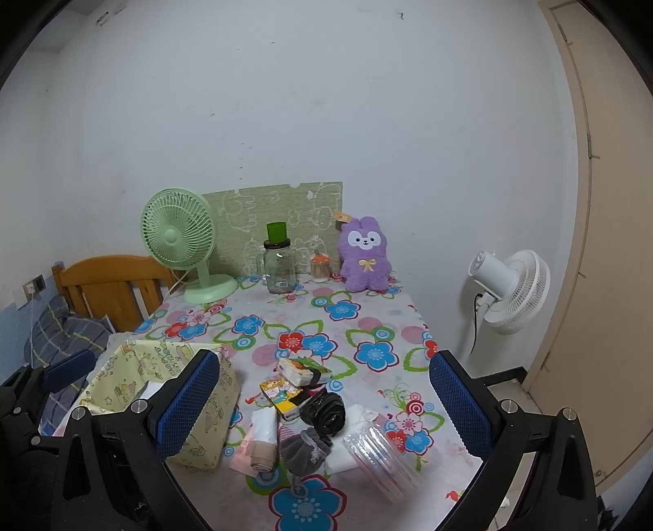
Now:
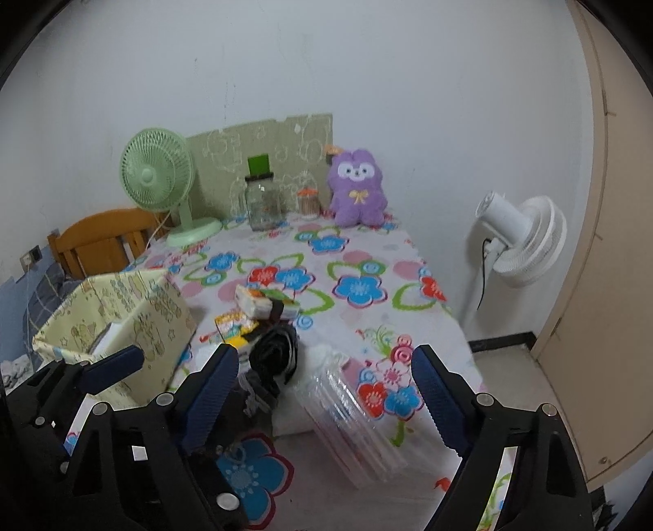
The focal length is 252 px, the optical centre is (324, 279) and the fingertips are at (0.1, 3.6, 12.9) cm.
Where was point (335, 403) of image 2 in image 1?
[376, 446]
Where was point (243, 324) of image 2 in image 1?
[287, 389]
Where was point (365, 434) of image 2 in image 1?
[397, 465]
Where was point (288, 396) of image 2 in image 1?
[337, 445]
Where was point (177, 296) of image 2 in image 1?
[229, 367]
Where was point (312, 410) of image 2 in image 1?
[358, 452]
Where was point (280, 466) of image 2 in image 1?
[335, 495]
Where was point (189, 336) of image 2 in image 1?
[236, 398]
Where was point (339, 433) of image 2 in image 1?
[380, 466]
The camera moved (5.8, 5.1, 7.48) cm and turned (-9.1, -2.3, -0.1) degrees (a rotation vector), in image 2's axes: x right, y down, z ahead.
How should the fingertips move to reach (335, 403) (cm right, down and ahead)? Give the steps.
Same point in image 1: (376, 446)
Lens distortion: too large to triangulate
Depth by eye ≈ 17.9 cm
Right of the camera ≈ 0.8 cm
Down from the camera ≈ 9.6 cm
Offset = (right, down, depth) − fingertips = (0.8, 9.6, 17.9) − (0.1, 3.6, 12.9) = (0.7, 6.0, 5.0) cm
Between the fingers? no
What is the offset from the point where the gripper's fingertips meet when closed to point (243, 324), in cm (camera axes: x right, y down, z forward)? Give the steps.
Same point in image 1: (287, 389)
Lens distortion: small
Without the rotation = (287, 389) rotated by (9.1, 2.3, 0.1) degrees = (299, 344)
Disparity in x = 299 − 243 = 56 px
Pixels from centre = 299 − 324 = -25 px
Depth = (focal length × move right − pixels from centre × move ahead) / disparity = (252 × 5.8 − (-25) × 7.48) / 56 = (1461.6 − (-187)) / 56 = 1648.6 / 56 = 29.4 cm
Right of the camera ≈ -10.0 cm
Down from the camera ≈ 5.4 cm
Offset = (right, down, depth) − fingertips = (-10.0, 5.4, 29.4) − (0.1, 3.6, 12.9) = (-10.1, 1.8, 16.5) cm
Between the fingers? no
